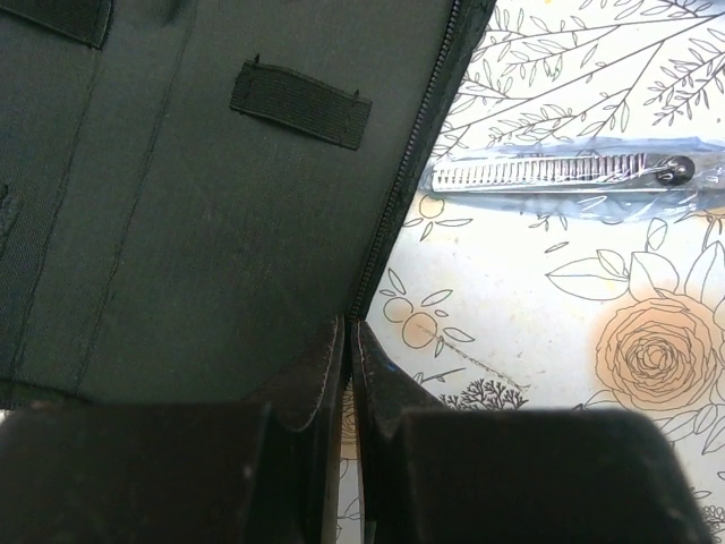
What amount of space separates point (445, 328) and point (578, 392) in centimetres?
4.9

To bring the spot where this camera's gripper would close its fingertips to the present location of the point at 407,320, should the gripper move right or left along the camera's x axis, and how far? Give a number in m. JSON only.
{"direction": "right", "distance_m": 0.020}

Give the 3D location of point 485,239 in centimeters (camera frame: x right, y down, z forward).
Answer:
(4.3, -1.2, 14.5)

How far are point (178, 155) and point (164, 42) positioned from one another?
3.5 centimetres

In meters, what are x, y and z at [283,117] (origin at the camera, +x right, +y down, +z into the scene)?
(-0.022, -0.050, 0.141)

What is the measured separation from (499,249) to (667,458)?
0.119 m

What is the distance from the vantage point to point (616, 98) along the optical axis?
0.448ft

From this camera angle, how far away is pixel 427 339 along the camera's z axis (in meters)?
0.151

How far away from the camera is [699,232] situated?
5.44 inches

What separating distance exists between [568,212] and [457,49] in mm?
62

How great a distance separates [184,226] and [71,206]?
3.8cm

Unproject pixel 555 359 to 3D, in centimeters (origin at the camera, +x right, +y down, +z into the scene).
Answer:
(6.7, 2.8, 14.7)

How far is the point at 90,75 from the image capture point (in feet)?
0.458

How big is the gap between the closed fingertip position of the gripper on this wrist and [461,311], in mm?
38

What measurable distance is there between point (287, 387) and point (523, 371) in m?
0.094

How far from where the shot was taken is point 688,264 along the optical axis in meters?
0.140

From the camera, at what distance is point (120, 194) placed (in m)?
0.145

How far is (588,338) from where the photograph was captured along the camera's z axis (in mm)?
145

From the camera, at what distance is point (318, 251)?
14.9 centimetres

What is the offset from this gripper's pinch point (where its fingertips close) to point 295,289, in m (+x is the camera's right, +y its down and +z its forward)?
(-0.018, -0.013, 0.001)

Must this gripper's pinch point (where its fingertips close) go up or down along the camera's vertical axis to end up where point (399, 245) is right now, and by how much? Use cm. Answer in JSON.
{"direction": "up", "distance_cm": 2.8}

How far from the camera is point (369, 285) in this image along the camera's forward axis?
150mm
